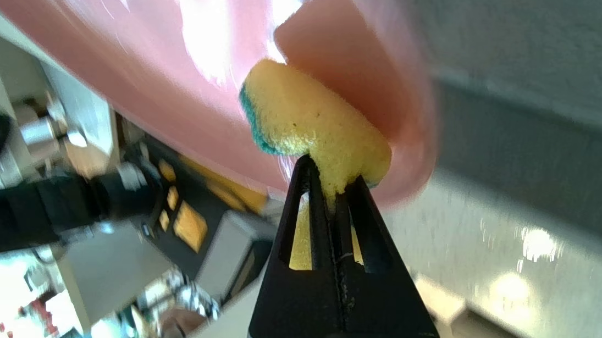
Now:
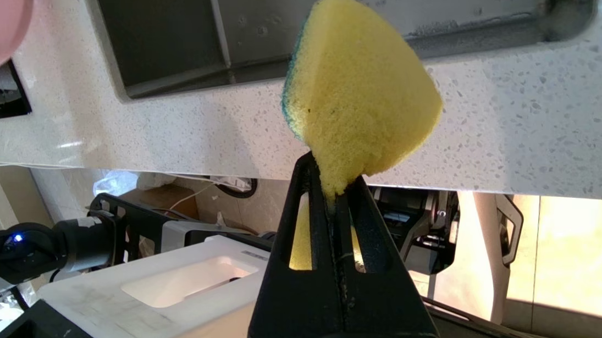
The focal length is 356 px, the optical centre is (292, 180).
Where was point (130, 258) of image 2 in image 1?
[169, 224]
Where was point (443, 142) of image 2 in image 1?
out of view
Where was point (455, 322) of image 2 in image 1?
out of view
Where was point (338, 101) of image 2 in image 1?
moved
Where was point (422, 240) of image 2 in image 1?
hidden
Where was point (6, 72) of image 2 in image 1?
out of view
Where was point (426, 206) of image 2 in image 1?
hidden
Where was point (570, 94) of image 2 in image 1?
out of view
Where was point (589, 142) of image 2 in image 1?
out of view
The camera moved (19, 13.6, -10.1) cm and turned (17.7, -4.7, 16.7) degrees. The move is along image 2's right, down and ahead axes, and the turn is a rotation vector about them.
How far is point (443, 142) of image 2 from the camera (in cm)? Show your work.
Match in image 1: out of view, so can't triangulate
Depth by eye: about 27.0 cm
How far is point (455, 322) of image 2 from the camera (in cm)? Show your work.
Match in image 1: out of view, so can't triangulate
Depth by eye: about 33.4 cm
